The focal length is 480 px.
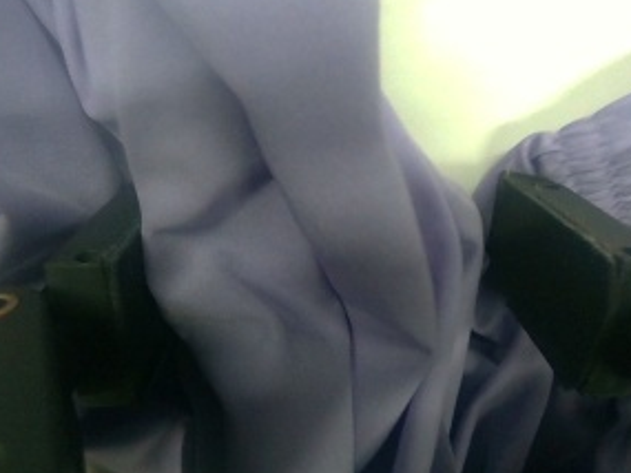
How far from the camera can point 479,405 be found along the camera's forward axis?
0.324 ft

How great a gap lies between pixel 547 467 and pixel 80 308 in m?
0.100

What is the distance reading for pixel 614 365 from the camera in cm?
7.3

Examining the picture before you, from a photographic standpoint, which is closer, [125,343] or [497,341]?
[125,343]

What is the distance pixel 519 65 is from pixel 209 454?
0.093 meters

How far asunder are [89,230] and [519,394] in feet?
0.293

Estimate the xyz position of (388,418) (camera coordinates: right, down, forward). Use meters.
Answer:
(0.013, 0.032, 0.083)

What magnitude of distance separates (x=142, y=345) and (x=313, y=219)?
0.035 meters

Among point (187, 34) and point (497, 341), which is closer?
point (187, 34)

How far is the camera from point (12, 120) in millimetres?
93

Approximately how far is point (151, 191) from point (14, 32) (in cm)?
4.3

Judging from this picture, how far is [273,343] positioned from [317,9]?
0.053m

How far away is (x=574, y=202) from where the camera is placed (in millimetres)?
80

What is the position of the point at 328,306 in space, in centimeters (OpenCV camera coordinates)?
(0.2, 1.2, 8.4)

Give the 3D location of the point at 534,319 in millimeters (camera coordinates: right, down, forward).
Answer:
(39, 15, 85)

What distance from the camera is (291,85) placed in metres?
0.073

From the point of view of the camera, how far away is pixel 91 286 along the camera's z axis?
7.2cm

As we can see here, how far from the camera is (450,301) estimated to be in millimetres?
87

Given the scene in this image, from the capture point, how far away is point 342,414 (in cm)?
8.0

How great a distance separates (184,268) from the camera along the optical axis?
0.081m
